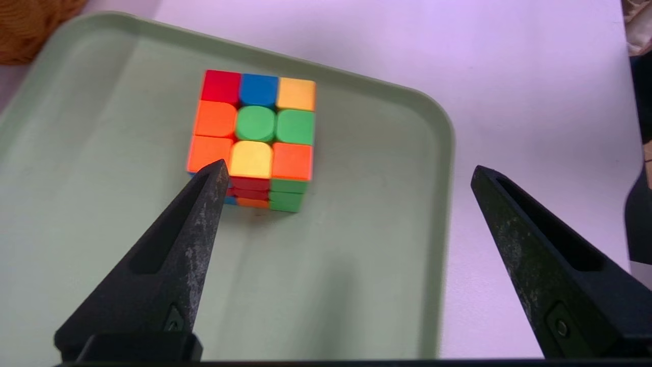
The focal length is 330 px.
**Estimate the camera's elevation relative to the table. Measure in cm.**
20.0cm

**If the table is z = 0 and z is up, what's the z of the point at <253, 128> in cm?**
5.8cm

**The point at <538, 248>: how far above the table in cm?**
12.5cm

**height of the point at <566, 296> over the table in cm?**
13.1cm

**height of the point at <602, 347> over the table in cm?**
13.7cm

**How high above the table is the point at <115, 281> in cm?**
12.1cm

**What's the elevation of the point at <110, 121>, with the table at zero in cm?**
0.0cm

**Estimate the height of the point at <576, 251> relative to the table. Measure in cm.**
12.8cm

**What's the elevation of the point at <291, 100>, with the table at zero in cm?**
5.8cm

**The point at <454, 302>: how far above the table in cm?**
0.0cm

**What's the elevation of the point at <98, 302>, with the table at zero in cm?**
12.4cm

